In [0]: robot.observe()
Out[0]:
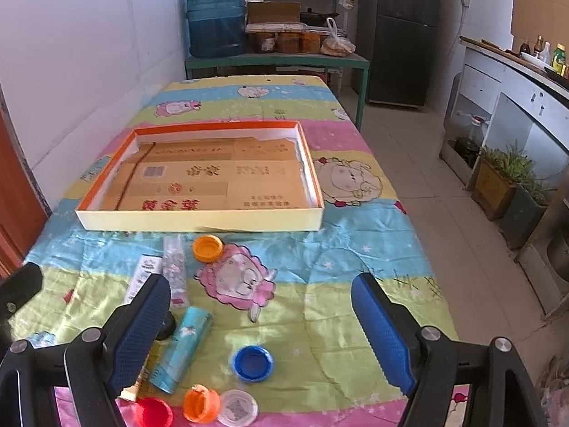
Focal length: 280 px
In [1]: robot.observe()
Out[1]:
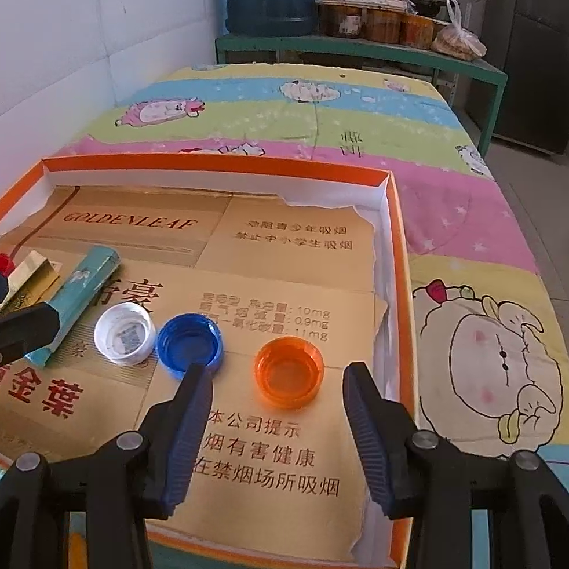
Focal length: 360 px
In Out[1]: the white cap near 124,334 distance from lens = 164 millimetres
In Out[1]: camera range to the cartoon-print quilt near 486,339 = 175 millimetres
